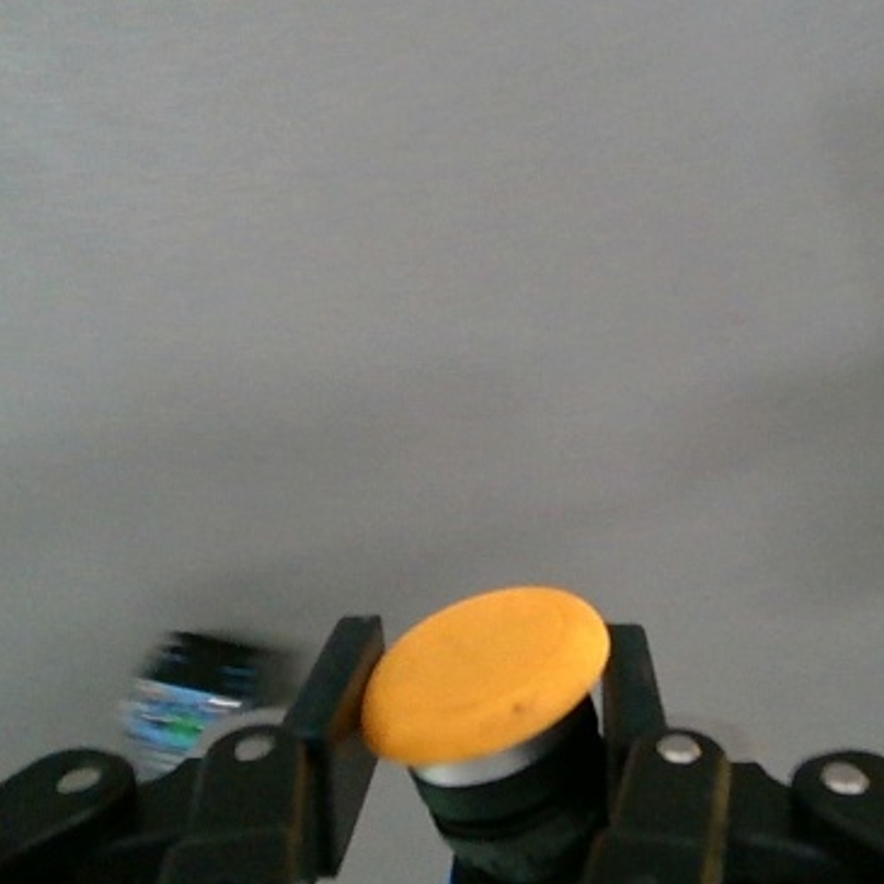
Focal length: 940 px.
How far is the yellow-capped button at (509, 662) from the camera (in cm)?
13.5
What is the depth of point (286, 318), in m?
0.30
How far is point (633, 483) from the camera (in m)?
0.32
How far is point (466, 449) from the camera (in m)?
0.31
